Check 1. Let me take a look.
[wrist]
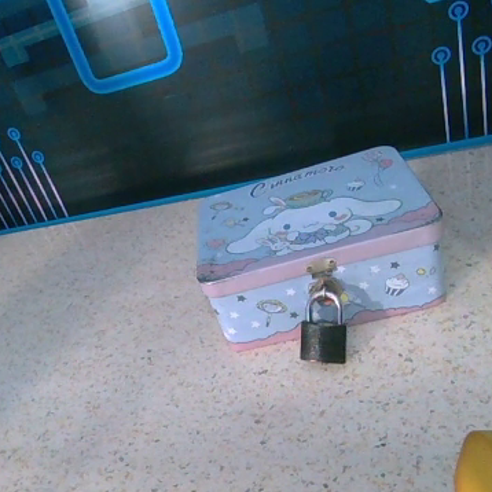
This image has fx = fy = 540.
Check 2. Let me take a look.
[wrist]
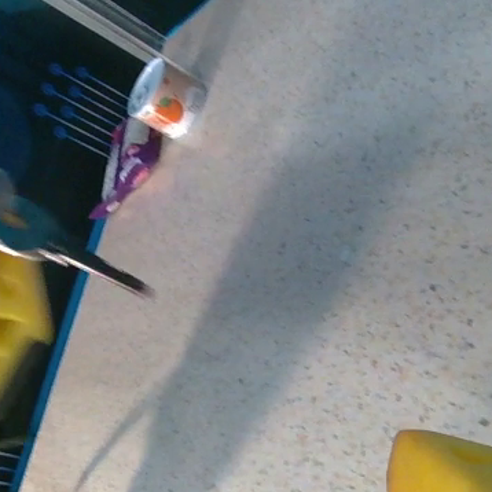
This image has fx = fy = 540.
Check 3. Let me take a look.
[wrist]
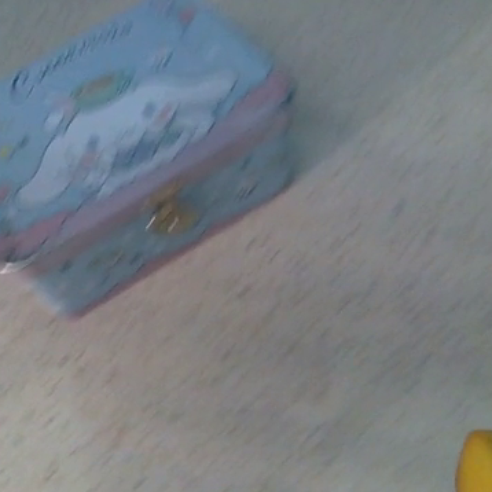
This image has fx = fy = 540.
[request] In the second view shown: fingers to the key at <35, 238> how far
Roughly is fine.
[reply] Looks like 56 mm.
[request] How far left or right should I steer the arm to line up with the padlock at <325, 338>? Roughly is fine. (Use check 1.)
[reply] 100 mm to the right to line up with the padlock at <325, 338>.
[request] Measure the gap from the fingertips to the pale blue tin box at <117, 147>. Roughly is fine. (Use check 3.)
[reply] Close to 207 mm.
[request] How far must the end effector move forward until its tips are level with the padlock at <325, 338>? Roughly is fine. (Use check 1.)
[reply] Something like 246 mm.
